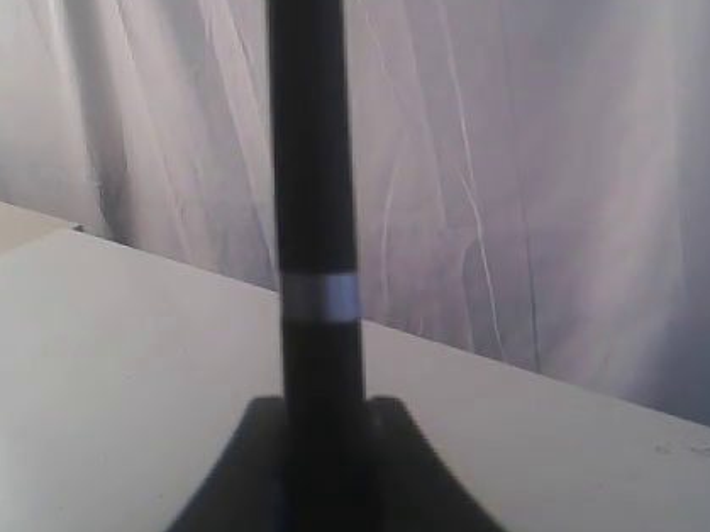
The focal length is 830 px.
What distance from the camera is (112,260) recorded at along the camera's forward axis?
44.31 inches

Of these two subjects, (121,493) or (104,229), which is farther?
(104,229)

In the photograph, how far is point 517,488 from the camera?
0.59 meters

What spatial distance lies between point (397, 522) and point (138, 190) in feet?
4.18

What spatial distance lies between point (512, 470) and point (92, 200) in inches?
41.07

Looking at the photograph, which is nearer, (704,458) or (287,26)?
(287,26)

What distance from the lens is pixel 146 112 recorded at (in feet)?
3.93

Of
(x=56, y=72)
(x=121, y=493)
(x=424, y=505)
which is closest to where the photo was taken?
(x=424, y=505)

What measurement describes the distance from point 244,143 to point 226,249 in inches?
7.63

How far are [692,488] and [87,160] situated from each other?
1.11 m

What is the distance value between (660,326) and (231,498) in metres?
0.67

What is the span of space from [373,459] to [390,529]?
0.45 inches

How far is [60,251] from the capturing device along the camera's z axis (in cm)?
119.9

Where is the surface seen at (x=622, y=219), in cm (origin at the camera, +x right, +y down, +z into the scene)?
(21.8, -3.9, 69.8)

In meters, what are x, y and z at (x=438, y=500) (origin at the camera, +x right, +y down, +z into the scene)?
(0.009, 0.025, 0.092)

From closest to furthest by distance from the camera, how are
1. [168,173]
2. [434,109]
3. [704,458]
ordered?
1. [704,458]
2. [434,109]
3. [168,173]

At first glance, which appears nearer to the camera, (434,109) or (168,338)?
(434,109)

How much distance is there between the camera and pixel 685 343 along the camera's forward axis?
0.70 m

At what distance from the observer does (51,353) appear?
0.90 meters

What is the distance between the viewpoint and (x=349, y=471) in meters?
0.10

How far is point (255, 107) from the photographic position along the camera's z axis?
1004mm

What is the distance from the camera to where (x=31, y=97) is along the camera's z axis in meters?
1.46

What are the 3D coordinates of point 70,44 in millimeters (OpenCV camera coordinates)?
(-445, -346, 1280)
